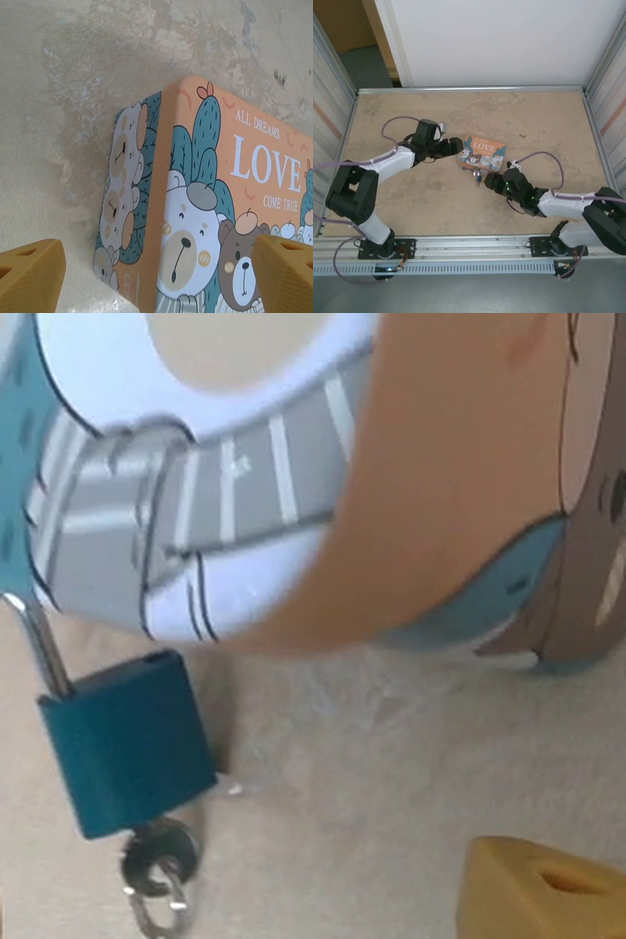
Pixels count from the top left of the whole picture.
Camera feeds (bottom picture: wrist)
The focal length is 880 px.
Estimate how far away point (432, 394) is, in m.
0.066
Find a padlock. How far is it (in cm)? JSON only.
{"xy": [124, 738], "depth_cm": 14.1}
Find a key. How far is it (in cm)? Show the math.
Pixel: (151, 870)
Edges: (122, 873), (188, 886)
Apparent size = sqrt((188 - 122)**2 + (886 - 873)**2) = 67 px
True size ~ 1.3 cm
Depth = focal length * true size / apparent size = 880 * 1.3 / 67 = 17.1 cm
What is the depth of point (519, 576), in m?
0.085
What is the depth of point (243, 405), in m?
0.064
